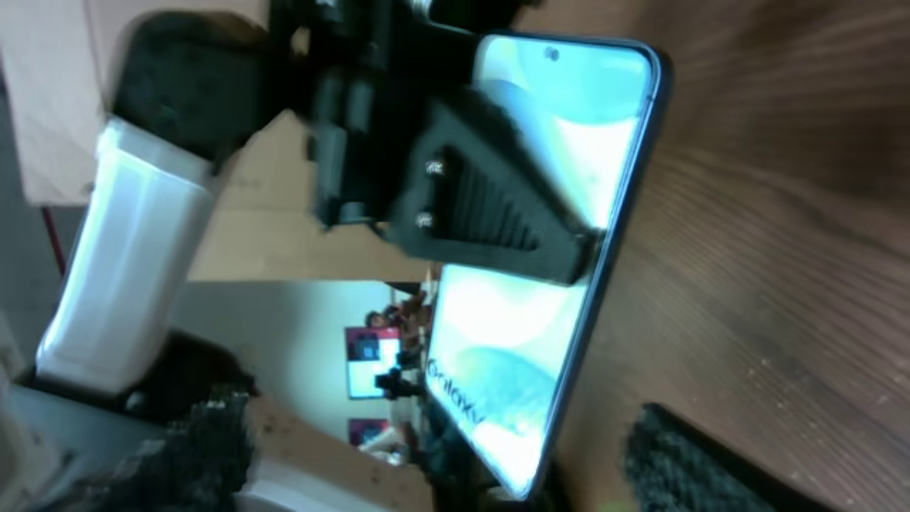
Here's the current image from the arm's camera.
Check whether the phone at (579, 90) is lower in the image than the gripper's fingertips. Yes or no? No.
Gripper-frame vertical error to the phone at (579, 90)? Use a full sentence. The up/down offset of the phone at (579, 90) from the tool axis, in the tool frame, is 2.3in up.
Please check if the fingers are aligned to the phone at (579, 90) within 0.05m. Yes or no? No.
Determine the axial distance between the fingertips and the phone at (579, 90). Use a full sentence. Projected onto the approach axis, the distance from the fingertips to the phone at (579, 90) comes to 2.9in.
